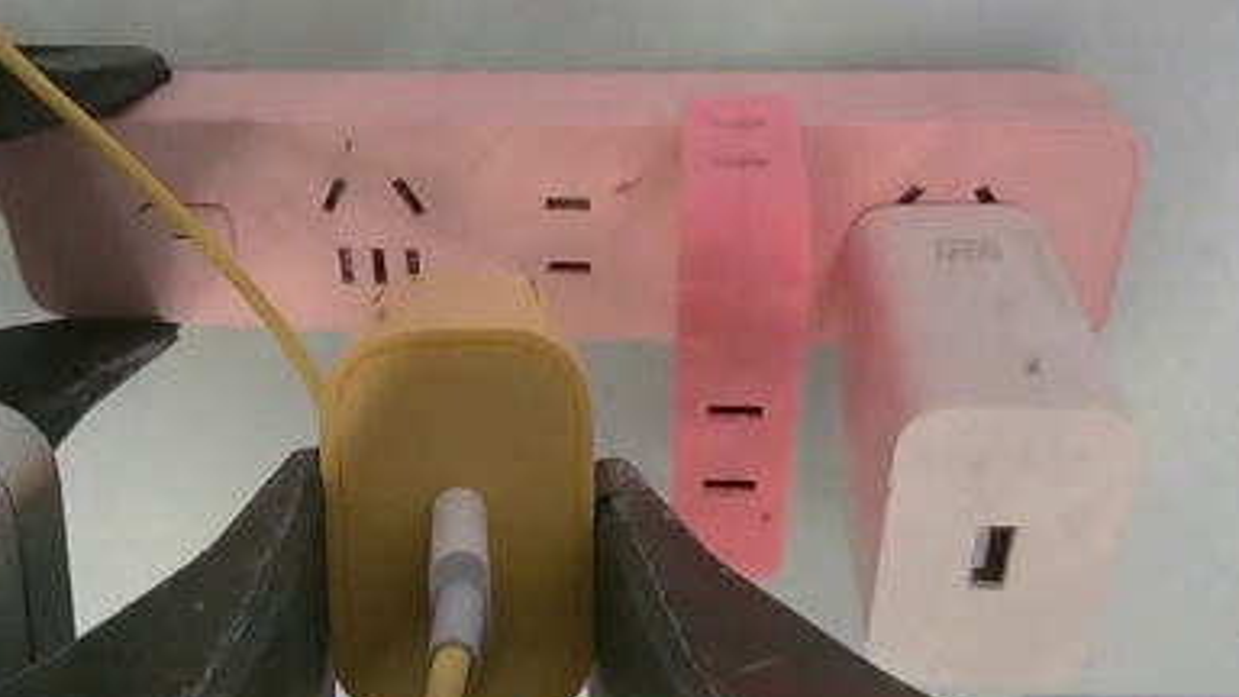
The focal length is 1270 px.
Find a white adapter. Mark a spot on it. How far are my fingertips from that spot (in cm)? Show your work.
Where the fingertips would meet: at (465, 483), depth ≈ 14.9 cm
White adapter: at (988, 427), depth ≈ 16.2 cm
Ahead = object depth - fingertip depth = 16.2 - 14.9 = 1.3 cm
Right of the fingertips ≈ 6.7 cm
Down from the fingertips ≈ -0.6 cm
Distance = √(ahead² + right² + down²) = √(1.3² + 6.7² + (-0.6)²) = 6.9 cm
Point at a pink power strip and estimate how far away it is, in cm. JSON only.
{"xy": [350, 185], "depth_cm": 22.7}
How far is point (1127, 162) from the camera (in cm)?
19.9
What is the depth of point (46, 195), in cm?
23.9
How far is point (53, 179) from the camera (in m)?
0.237
